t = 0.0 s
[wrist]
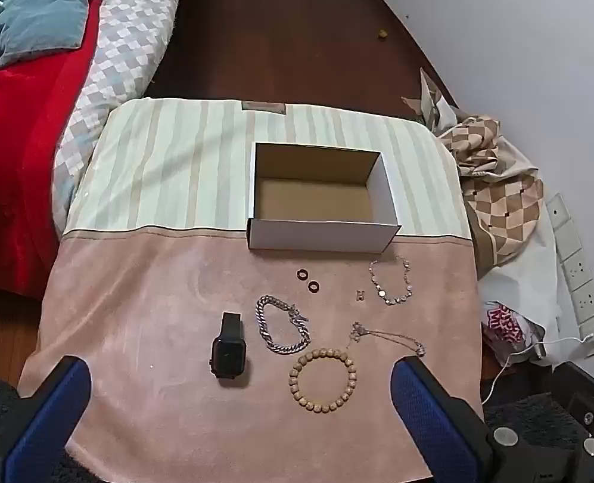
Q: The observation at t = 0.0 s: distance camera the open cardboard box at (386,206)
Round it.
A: About 47 centimetres.
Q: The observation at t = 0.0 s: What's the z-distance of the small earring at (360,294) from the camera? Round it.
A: About 45 centimetres.
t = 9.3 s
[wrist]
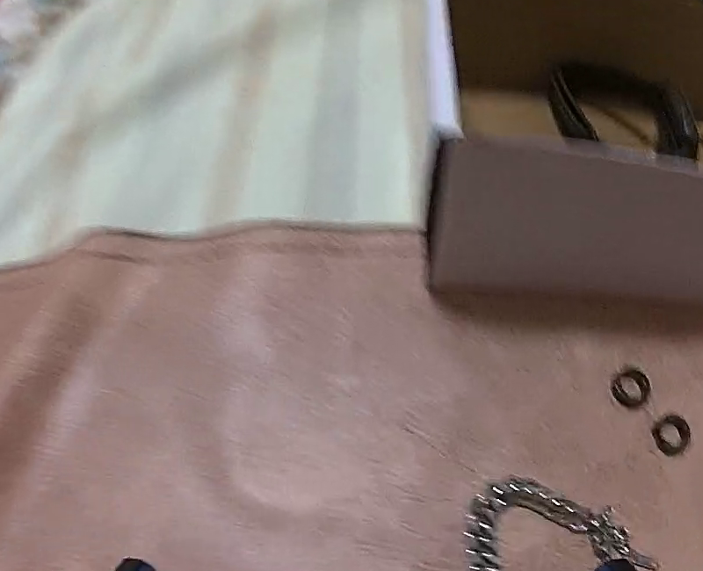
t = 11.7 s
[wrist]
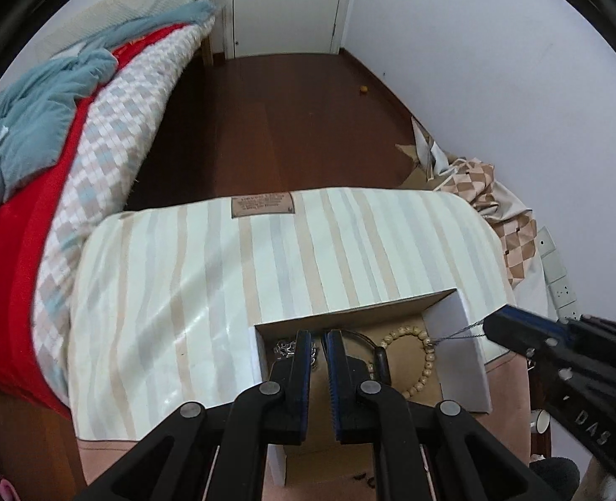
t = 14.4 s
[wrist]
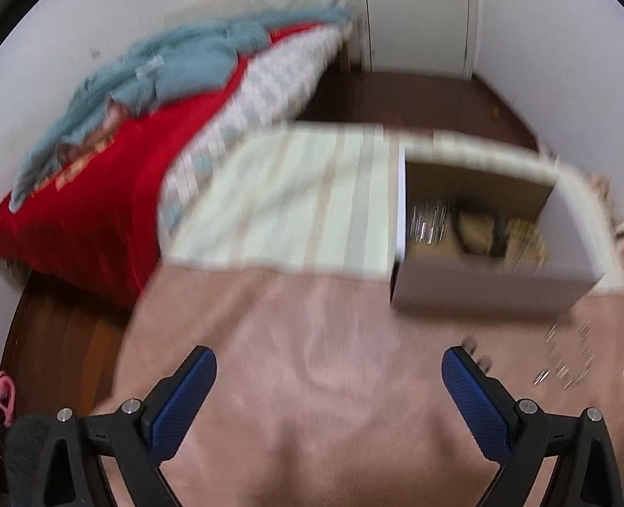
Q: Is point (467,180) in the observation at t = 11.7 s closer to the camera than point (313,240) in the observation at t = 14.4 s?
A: No.
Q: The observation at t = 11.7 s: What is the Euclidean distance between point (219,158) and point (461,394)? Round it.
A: About 108 centimetres.
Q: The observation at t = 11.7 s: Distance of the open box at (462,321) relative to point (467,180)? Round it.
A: About 58 centimetres.
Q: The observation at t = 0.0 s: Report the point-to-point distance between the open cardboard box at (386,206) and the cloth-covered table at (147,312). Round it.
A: About 33 centimetres.
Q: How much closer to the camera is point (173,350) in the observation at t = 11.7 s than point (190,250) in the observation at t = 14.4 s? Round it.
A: 8 centimetres.
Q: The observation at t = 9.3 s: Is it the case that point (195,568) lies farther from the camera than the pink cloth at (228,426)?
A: No.
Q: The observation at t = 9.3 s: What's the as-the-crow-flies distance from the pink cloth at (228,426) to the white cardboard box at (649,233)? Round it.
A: About 14 centimetres.
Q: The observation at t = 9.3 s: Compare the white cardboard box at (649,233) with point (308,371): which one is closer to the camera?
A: The white cardboard box at (649,233).
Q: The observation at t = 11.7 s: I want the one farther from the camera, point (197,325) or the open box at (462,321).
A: Point (197,325).
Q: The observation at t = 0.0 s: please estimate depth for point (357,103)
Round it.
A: About 136 centimetres.
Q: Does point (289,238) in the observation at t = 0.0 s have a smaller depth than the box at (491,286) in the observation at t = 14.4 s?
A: No.
